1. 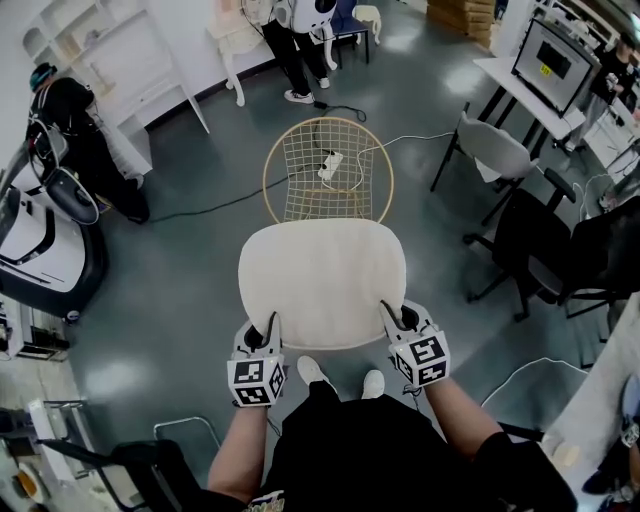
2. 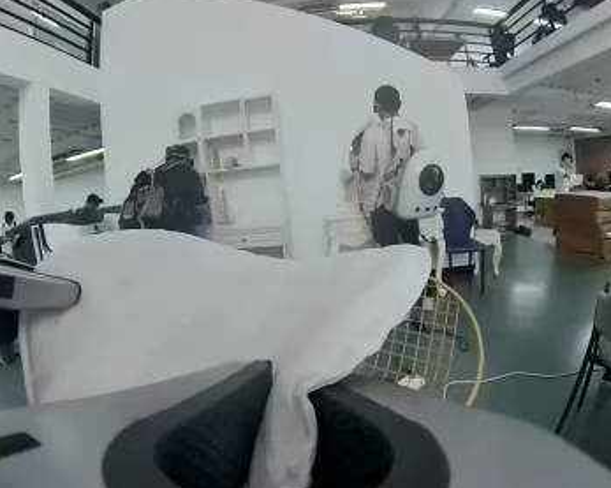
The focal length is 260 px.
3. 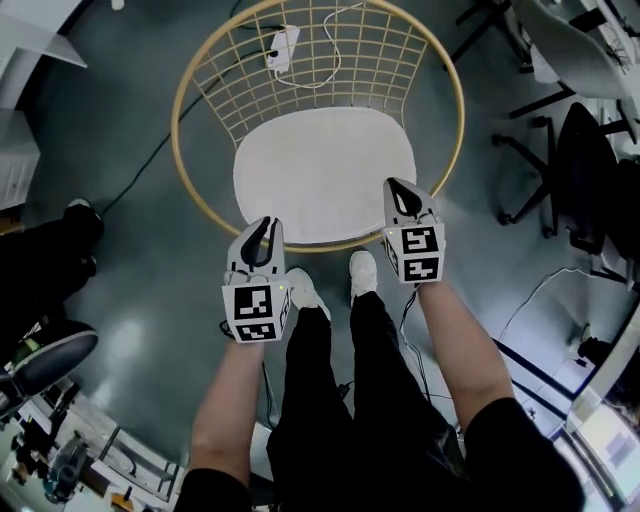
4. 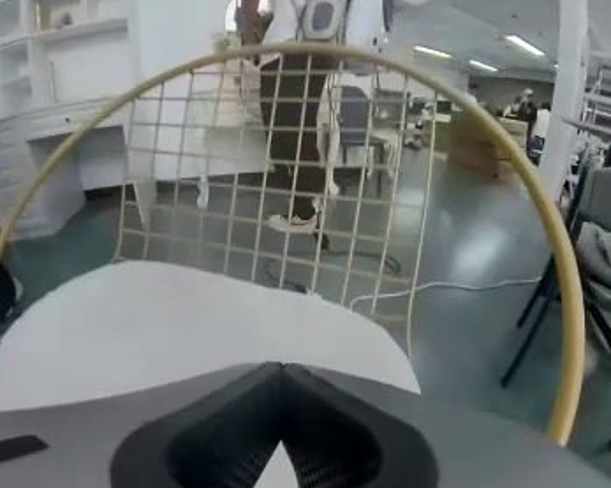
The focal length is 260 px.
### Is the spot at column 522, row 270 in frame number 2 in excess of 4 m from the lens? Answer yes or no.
no

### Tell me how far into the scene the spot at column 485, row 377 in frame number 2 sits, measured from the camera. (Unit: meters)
1.18

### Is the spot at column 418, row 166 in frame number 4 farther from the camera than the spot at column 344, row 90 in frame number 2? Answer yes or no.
yes

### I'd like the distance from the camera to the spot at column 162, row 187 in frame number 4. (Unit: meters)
1.89

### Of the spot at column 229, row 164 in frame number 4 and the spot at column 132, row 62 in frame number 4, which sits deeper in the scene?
spot at column 229, row 164 in frame number 4

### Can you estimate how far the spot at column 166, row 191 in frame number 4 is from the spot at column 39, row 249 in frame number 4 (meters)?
1.01

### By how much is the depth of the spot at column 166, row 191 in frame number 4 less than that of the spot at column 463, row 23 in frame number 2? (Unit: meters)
1.33

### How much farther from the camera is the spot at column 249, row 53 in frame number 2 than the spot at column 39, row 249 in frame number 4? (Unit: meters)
1.13

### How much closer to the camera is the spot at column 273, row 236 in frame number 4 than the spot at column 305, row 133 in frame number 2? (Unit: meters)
0.99

